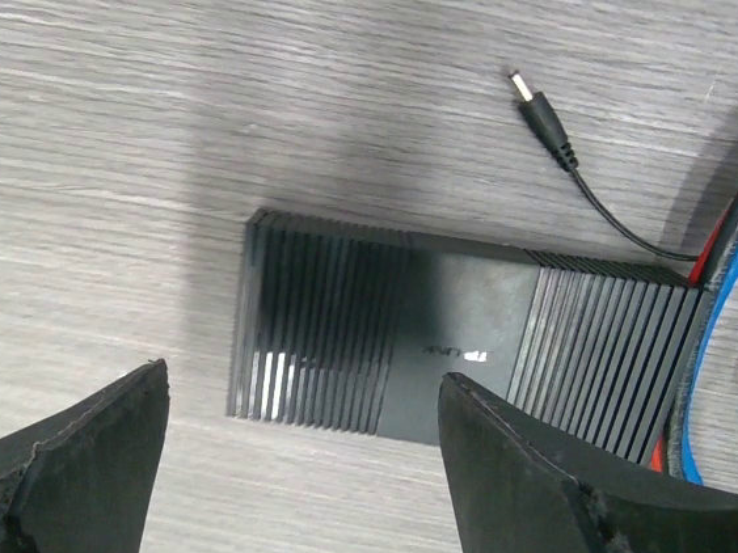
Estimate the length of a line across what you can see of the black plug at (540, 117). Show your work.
Actual size: about 3.6 cm
Edge pixels: (512, 74), (574, 168)
Size in the image = sqrt((574 - 512)^2 + (168 - 74)^2) = 113 px
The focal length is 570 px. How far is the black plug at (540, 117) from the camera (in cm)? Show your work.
Distance = focal length * actual size / size in the image = 570 * 3.6 / 113 = 18.2 cm
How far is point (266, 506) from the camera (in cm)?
23.1
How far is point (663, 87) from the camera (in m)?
0.174
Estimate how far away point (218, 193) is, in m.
0.194
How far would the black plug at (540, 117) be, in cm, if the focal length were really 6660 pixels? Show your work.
Distance = focal length * actual size / size in the image = 6660 * 3.6 / 113 = 212.2 cm
